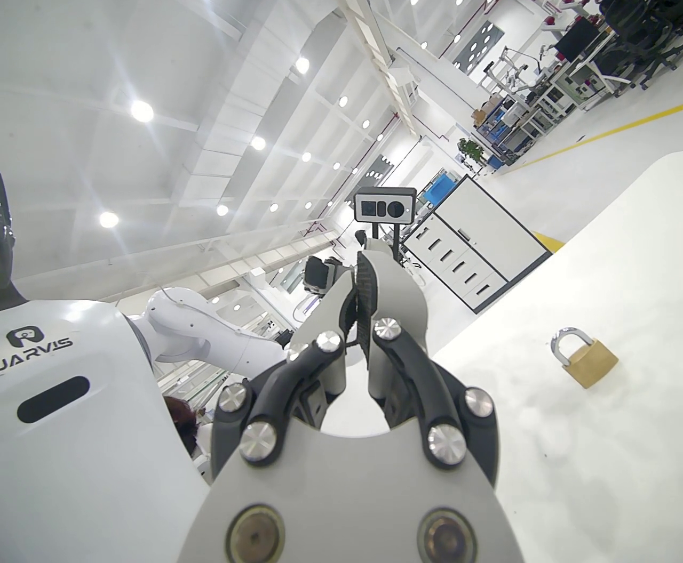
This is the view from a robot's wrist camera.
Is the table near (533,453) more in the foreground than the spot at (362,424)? Yes.
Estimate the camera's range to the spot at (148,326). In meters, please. 0.447
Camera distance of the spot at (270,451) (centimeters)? 6.5
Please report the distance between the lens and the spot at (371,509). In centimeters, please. 5.4
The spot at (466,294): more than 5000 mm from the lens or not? No.
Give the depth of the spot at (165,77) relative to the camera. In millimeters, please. 2752
